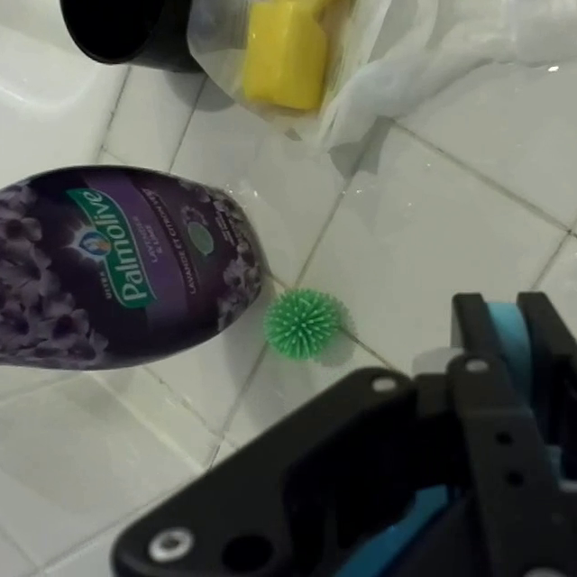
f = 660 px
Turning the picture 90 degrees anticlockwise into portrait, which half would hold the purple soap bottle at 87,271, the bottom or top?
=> bottom
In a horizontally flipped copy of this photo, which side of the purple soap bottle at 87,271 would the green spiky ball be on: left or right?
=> left
